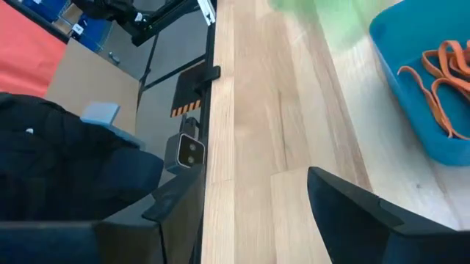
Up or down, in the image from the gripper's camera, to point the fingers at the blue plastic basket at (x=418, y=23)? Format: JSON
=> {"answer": "up"}
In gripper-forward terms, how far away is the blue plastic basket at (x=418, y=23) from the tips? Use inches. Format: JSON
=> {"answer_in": 5}
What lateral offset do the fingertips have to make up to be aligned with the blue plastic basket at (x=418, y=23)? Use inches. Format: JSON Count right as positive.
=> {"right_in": 6}
